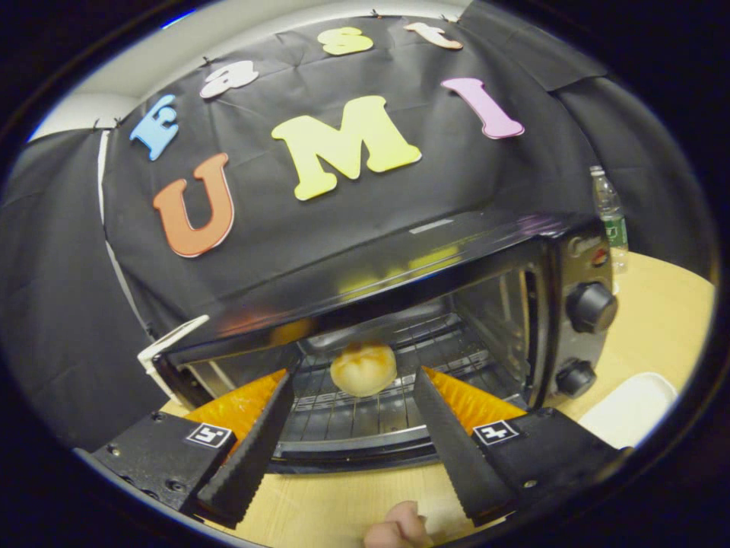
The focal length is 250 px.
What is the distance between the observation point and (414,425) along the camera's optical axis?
182mm

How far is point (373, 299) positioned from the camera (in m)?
0.11

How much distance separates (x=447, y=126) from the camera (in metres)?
0.54

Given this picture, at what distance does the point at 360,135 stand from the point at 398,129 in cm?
10.7

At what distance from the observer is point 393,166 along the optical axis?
573mm

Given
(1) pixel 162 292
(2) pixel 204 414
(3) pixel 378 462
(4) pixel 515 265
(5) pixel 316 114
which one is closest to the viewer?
(2) pixel 204 414

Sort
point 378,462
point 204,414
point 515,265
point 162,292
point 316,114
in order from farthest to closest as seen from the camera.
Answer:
point 162,292 → point 316,114 → point 378,462 → point 515,265 → point 204,414

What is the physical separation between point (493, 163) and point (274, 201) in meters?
0.62

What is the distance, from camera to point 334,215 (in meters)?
0.60

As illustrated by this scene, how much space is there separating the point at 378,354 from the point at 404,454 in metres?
0.13

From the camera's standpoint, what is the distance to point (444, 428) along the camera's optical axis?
0.279 ft

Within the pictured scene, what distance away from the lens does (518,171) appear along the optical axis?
55.0 cm

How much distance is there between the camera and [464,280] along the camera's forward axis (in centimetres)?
10.8

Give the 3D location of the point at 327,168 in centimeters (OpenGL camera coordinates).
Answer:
(-9.5, 31.4, -58.0)

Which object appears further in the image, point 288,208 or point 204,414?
point 288,208

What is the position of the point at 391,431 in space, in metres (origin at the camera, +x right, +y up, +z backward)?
(0.028, -0.165, -0.181)

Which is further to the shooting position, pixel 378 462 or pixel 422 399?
pixel 378 462

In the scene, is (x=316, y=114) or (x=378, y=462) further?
(x=316, y=114)

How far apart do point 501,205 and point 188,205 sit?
92.2 cm

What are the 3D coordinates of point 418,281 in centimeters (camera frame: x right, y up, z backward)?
(2.5, -0.4, -10.9)

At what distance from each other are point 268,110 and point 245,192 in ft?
1.04

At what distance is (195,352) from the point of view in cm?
13.0

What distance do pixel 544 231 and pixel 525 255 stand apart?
0.02 m
